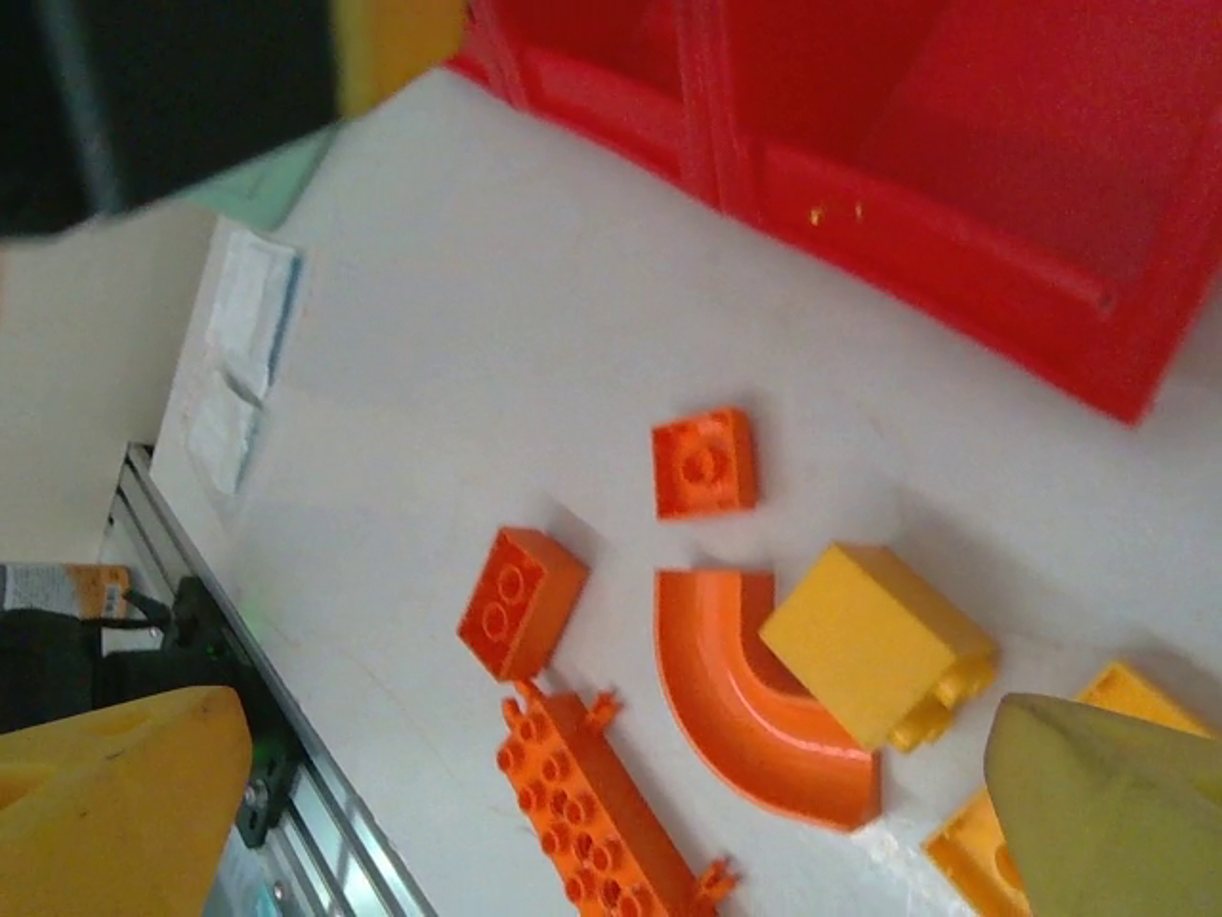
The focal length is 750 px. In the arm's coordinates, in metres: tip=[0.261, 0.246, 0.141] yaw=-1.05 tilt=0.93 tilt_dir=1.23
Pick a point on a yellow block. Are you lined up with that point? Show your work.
Yellow block: pixel (867, 635)
Going straight down, the gripper lands at: (906, 673)
Offset right in the picture: about -0.008 m
Offset up in the picture: about 0.008 m
Picture right, in the arm's axes = (cos(yaw), sin(yaw)) = (cos(-1.05), sin(-1.05)) = (0.498, -0.867)
Picture up, in the arm's axes = (-sin(yaw), cos(yaw)) = (0.867, 0.498)
Move = offset right * picture right + offset up * picture up = -0.008 * (0.498, -0.867) + 0.008 * (0.867, 0.498) = (0.003, 0.011) m
Target = tip + move = (0.261, 0.246) + (0.003, 0.011) = (0.264, 0.257) m
Length of the move = sqrt(0.003^2 + 0.011^2) = 0.011 m
Lined up (within 0.02 m)? 0.011 < 0.02, so yes
